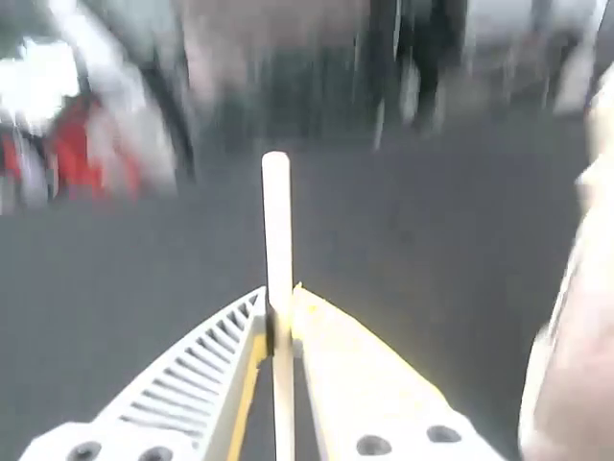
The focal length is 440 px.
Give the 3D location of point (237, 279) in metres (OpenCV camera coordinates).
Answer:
(-0.051, 0.047, 0.374)

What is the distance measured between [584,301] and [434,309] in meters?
0.158

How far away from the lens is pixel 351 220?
0.391 metres

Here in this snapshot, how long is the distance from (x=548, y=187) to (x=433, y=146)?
0.359 feet

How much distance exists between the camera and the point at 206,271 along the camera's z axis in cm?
38.9

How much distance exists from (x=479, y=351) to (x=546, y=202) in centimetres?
14.7

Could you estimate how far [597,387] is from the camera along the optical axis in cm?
17.8

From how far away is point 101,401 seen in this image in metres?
0.326

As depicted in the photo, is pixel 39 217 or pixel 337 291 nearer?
pixel 337 291

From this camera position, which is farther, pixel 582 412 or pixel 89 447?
pixel 582 412

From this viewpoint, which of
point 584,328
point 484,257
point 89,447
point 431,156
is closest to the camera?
point 89,447

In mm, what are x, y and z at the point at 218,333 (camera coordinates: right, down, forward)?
(-19, 26, 106)

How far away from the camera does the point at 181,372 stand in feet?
0.301

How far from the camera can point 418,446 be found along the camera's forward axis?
0.072 metres

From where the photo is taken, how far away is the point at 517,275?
1.046 ft

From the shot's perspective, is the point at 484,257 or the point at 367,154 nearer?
the point at 484,257

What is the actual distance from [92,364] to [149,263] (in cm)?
9.9

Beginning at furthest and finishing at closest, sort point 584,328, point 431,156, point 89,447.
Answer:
1. point 431,156
2. point 584,328
3. point 89,447

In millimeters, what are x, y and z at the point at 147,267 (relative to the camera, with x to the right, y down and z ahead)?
(-139, 40, 408)

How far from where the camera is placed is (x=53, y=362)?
35.9cm

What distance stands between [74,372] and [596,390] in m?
0.348

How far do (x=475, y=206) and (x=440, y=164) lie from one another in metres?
0.060

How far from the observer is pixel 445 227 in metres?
0.362
